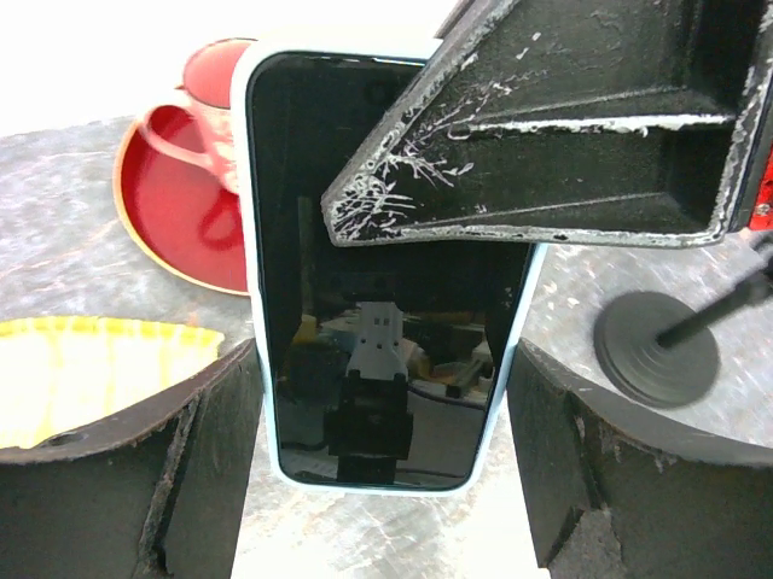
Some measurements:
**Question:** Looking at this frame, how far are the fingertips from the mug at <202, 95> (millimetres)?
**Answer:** roughly 313mm

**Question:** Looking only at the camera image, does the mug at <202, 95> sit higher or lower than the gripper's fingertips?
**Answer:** higher

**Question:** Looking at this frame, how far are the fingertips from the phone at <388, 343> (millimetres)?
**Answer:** roughly 15mm

